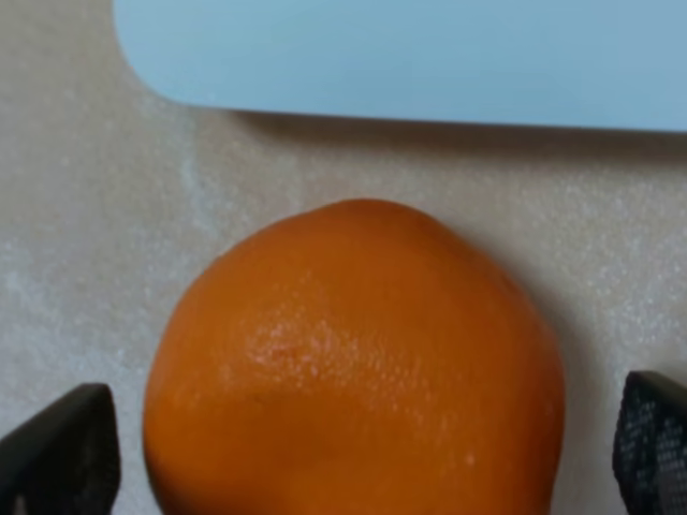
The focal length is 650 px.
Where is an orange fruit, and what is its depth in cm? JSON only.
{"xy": [351, 365], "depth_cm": 9.4}
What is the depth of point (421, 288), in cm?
9.8
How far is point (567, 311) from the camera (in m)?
0.15
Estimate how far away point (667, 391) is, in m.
0.10
